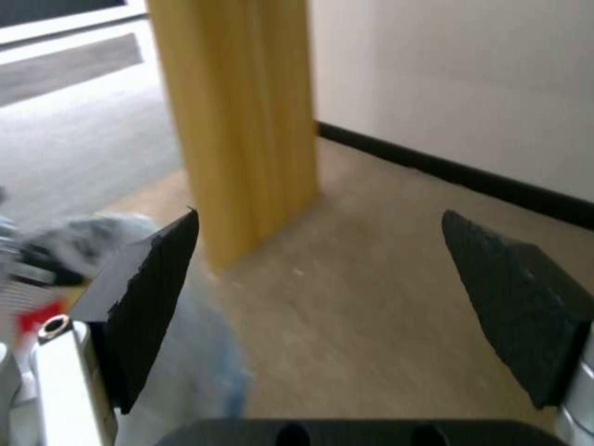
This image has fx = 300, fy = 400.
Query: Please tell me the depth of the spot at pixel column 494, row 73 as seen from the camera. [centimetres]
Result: 75.6 cm
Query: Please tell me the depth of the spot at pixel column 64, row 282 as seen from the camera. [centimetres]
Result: 28.7 cm
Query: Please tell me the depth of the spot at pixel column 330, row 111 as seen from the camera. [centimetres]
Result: 118.2 cm
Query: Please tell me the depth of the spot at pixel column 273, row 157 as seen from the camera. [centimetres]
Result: 86.7 cm
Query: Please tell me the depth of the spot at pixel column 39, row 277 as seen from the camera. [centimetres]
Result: 28.1 cm
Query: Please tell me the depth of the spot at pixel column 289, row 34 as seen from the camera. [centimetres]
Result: 79.6 cm
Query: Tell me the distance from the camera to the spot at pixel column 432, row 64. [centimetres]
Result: 85.2 cm
